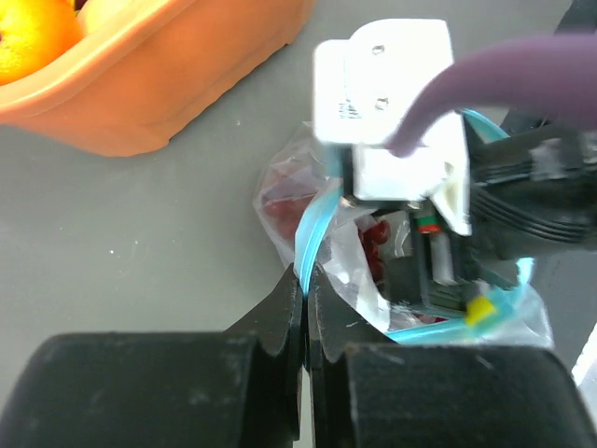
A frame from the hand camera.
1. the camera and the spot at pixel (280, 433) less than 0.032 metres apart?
nope
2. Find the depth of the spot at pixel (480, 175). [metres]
Roughly 0.14 metres.
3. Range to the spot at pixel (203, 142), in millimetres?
I'd estimate 302 millimetres.
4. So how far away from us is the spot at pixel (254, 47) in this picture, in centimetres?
Estimated at 24 centimetres.
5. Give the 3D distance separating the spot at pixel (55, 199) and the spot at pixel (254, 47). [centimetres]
I'd say 20 centimetres.
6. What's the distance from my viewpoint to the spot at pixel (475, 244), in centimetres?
It's 14 centimetres away.
